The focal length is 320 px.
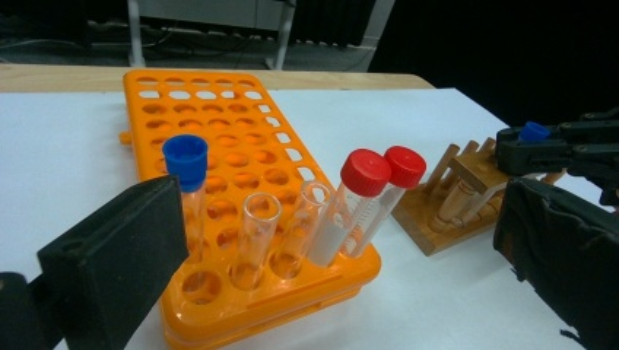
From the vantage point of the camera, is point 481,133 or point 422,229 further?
point 481,133

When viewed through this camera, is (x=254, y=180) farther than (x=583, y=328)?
Yes

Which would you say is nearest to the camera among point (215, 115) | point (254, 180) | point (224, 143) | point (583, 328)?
point (583, 328)

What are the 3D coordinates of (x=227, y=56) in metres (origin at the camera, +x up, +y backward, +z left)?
(0.719, -1.902, 0.497)

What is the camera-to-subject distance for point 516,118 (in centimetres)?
102.1

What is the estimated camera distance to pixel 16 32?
4.871ft

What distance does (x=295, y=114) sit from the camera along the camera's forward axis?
0.39 metres

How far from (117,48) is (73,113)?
1684 mm

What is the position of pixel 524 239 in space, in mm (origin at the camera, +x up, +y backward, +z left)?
(-15, -74, -51)

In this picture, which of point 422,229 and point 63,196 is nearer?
point 63,196

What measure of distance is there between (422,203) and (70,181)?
0.968ft

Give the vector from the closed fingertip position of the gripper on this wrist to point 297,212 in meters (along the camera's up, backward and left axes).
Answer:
(-0.009, -0.030, 0.015)

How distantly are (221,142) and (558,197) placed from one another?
214 mm

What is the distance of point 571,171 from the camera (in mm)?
219

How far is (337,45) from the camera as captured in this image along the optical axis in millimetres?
2517

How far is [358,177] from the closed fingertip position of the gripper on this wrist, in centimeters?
2.5

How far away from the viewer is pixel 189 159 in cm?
11.6

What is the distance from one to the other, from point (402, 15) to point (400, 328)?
1.46 meters

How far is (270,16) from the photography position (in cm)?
170.0

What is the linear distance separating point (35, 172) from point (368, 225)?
24.3cm

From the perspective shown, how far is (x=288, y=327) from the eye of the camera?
0.650ft

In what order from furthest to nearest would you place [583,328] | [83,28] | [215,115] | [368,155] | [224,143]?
[83,28]
[215,115]
[224,143]
[368,155]
[583,328]

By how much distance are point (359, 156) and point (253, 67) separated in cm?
189.5

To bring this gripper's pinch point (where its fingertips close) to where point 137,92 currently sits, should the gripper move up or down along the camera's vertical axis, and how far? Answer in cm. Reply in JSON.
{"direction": "up", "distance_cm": 7.5}

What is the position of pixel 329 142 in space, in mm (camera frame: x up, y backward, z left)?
(39, -368, -23)

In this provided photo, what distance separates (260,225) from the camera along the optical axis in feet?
0.41

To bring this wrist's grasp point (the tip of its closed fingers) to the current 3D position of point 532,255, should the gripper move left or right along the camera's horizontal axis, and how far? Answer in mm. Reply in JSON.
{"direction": "right", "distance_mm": 42}
